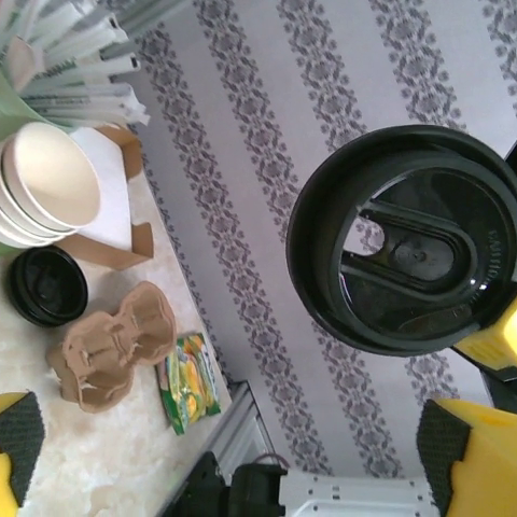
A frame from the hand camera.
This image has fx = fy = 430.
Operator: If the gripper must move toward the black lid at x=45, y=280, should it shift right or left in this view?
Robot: left
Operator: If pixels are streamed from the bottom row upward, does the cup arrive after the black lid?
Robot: yes
